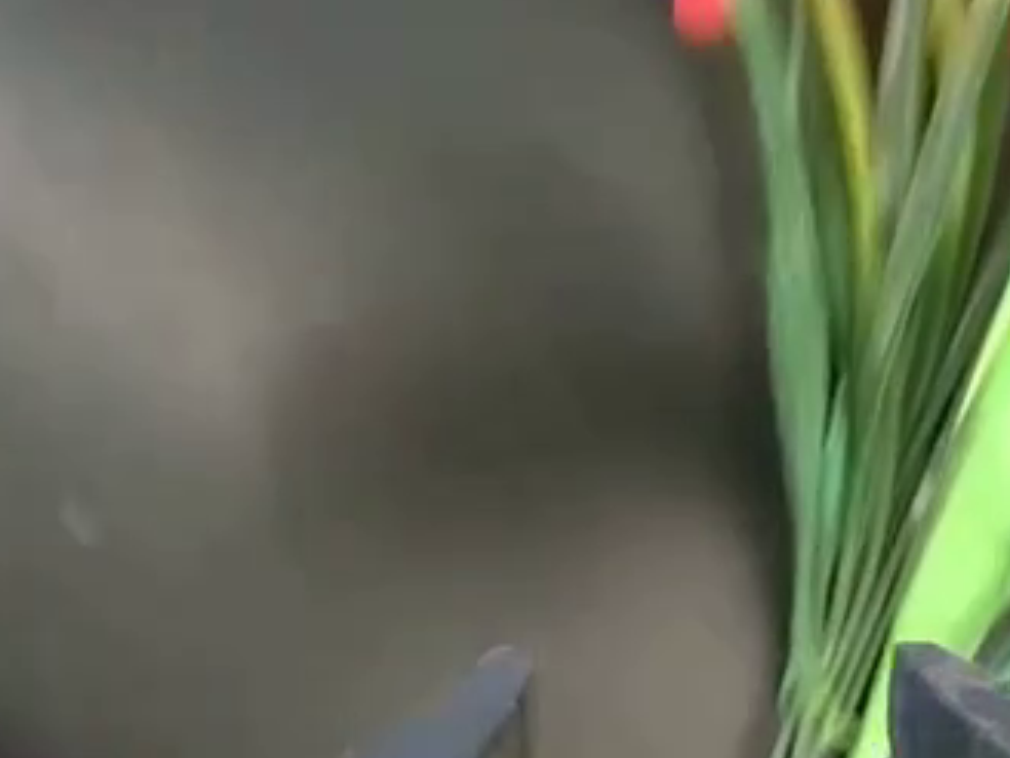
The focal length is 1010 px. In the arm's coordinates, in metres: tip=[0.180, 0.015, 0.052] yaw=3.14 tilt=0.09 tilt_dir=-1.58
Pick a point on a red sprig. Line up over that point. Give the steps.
Red sprig: pixel (959, 442)
Spot straight below the gripper: (701, 530)
Gap right in the image ≈ 0.041 m
Gap up in the image ≈ 0.017 m
Image right, in the arm's axes = (cos(yaw), sin(yaw)) = (cos(3.14), sin(3.14)) = (-1.000, 0.002)
Image up, in the arm's axes = (-sin(yaw), cos(yaw)) = (-0.002, -1.000)
Move = gap right * image right + gap up * image up = 0.041 * (-1.000, 0.002) + 0.017 * (-0.002, -1.000) = (-0.041, -0.017) m
New position = tip + move = (0.180, 0.015) + (-0.041, -0.017) = (0.139, -0.002) m
Length of the move = sqrt((-0.041)^2 + (-0.017)^2) = 0.044 m
Lined up before the move (within 0.02 m)? 0.044 >= 0.02, so no
